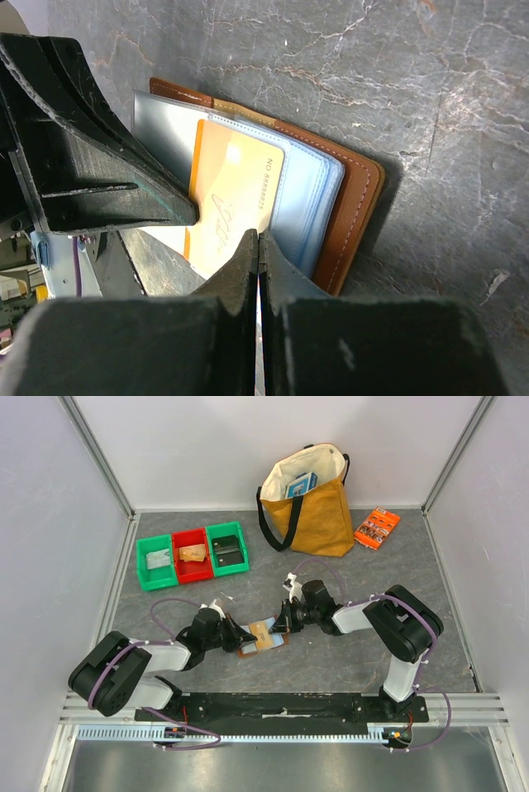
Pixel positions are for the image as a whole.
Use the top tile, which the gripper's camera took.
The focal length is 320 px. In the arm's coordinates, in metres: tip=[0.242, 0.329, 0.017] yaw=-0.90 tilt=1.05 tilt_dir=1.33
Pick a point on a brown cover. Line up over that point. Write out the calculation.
Brown cover: at (351, 214)
Going straight down, the gripper lands at: (274, 233)
Error right in the picture ~ 0.045 m
Error up in the picture ~ 0.015 m
Picture right, in the arm's axes = (cos(yaw), sin(yaw)) = (cos(-0.90), sin(-0.90)) = (0.622, -0.783)
Picture up, in the arm's axes = (-sin(yaw), cos(yaw)) = (0.783, 0.622)
Move = error right * picture right + error up * picture up = 0.045 * (0.622, -0.783) + 0.015 * (0.783, 0.622) = (0.040, -0.026) m
Target = tip + move = (0.242, 0.329) + (0.040, -0.026) = (0.282, 0.303) m
Distance to move = sqrt(0.040**2 + (-0.026)**2) = 0.048 m
Lined up to begin with (within 0.02 m)? 0.048 >= 0.02, so no
